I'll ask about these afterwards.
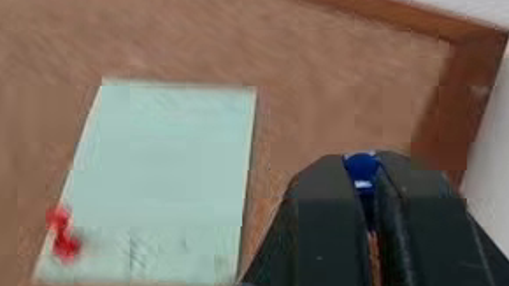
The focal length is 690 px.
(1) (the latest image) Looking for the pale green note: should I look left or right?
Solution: left
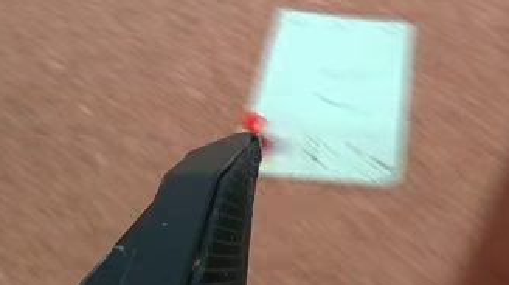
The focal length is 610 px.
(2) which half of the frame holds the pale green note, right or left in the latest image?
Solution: right
